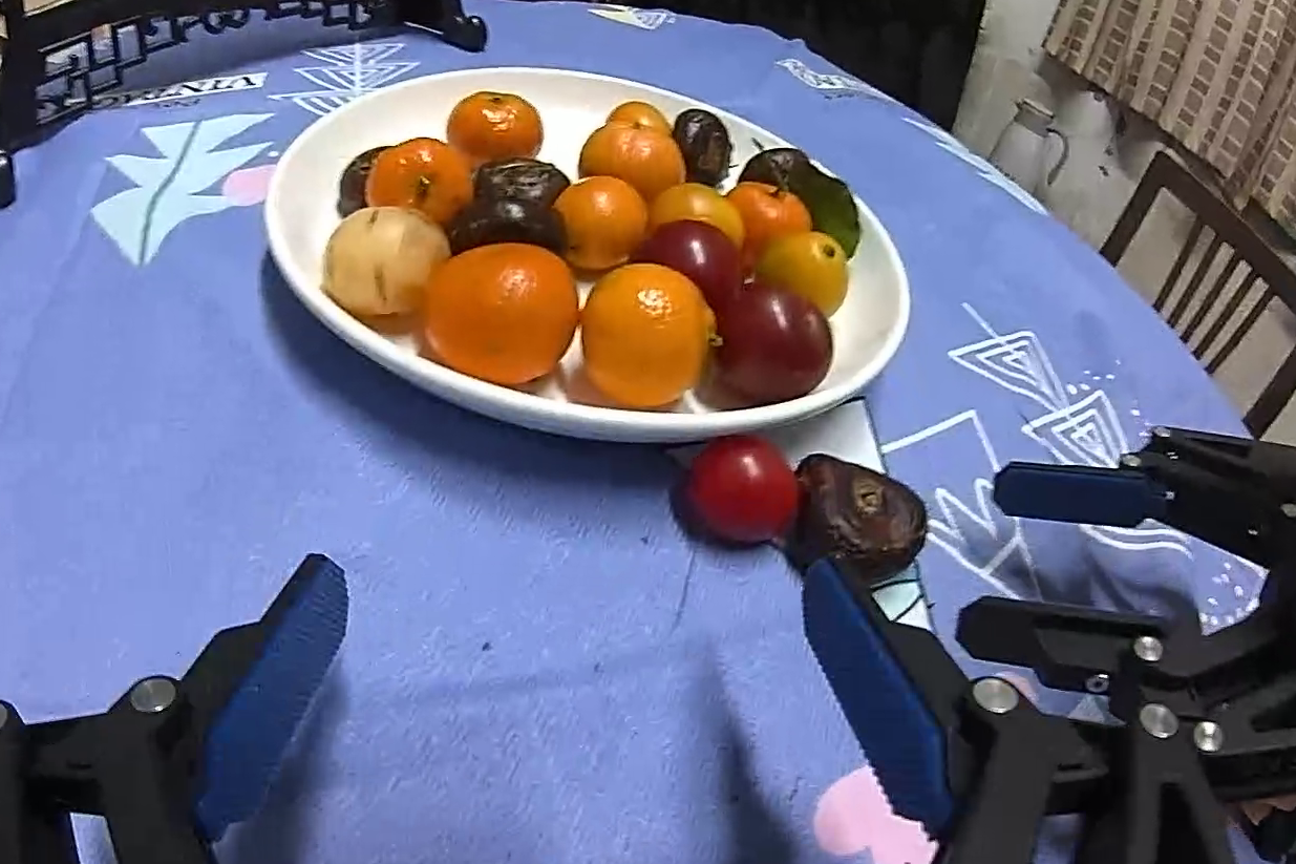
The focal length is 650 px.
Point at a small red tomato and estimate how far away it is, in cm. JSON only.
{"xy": [742, 490], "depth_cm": 16.4}
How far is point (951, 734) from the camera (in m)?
0.06
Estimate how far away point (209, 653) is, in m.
0.08
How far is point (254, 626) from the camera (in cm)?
8.8
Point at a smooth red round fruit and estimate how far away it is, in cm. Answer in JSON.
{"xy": [778, 339], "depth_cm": 18.0}
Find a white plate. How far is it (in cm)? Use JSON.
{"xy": [573, 102], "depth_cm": 33.0}
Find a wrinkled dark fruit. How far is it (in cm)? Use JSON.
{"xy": [865, 519], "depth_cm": 16.4}
